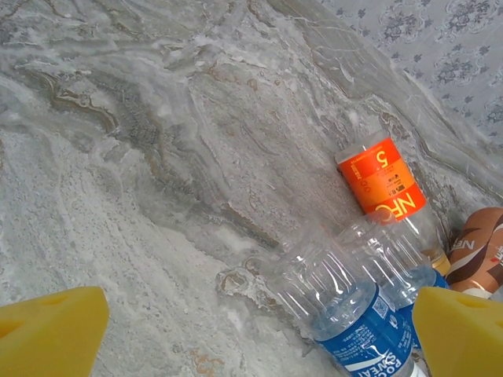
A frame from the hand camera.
If a horizontal line sweeps up the photo from its bottom edge, which would it touch first, the blue-labelled bottle located at (354, 314) or the orange-labelled bottle located at (385, 184)? Return JSON.
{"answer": "the blue-labelled bottle"}
To move the blue-labelled bottle located at (354, 314) toward the middle of the image, do I slide it right or left? Return JSON.
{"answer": "left"}
